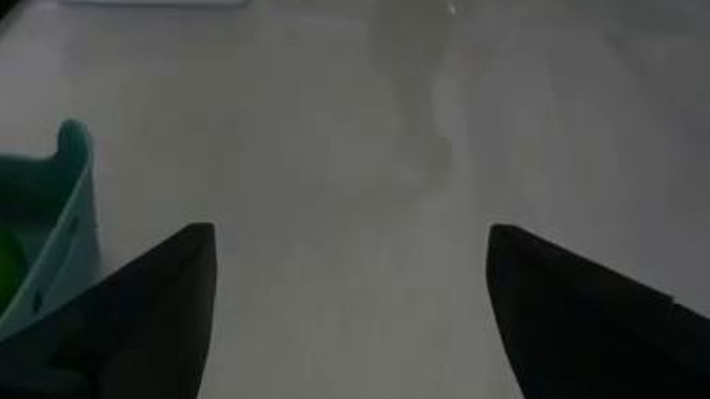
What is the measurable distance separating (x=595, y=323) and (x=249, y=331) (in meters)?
0.26

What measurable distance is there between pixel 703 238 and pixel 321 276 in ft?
0.75

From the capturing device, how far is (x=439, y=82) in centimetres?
47.5

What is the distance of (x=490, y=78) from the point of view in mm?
482

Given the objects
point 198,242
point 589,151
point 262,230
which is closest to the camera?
point 198,242

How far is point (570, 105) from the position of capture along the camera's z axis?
464mm

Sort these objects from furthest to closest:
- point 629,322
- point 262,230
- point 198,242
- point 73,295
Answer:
point 262,230 → point 73,295 → point 198,242 → point 629,322

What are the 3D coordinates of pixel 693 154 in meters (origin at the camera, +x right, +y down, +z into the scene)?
(0.229, -0.031, 0.434)

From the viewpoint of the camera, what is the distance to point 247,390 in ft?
0.98

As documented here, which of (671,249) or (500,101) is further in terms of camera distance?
(500,101)

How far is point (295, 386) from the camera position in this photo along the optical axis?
0.994 ft

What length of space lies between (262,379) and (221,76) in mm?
252

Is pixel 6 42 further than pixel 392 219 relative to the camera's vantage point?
Yes

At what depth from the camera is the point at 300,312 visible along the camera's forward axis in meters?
0.33

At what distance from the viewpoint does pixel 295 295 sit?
33.9 centimetres

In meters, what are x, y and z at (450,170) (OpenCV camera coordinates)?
(0.062, -0.020, 0.412)

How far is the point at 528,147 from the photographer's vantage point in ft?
1.41

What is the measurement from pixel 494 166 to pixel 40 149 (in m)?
0.31

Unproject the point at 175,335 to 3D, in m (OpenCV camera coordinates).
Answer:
(-0.024, 0.018, 0.081)

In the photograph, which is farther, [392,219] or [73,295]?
[392,219]

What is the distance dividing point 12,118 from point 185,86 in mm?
126

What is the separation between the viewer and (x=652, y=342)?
2.74 inches

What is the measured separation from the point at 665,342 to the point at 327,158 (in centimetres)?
35.0
